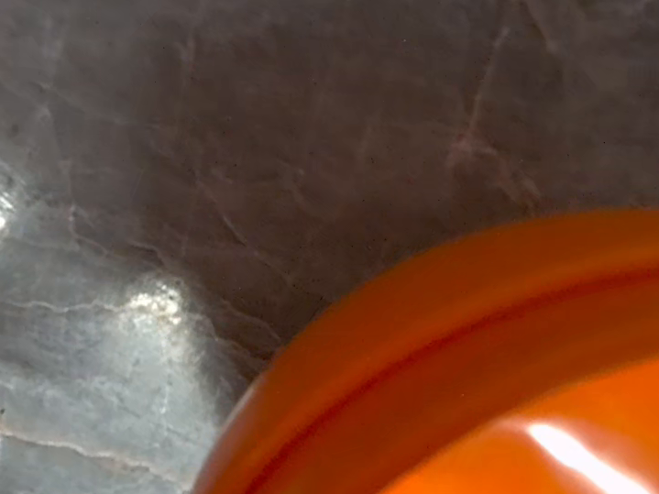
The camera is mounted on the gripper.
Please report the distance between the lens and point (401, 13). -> 0.105 m.
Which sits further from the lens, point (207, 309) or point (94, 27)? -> Point (207, 309).
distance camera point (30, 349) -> 0.114 m.
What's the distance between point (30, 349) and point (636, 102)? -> 0.119 m.
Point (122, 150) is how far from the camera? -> 0.104 m.
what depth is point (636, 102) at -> 0.119 m.
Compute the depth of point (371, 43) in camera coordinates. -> 0.106 m.
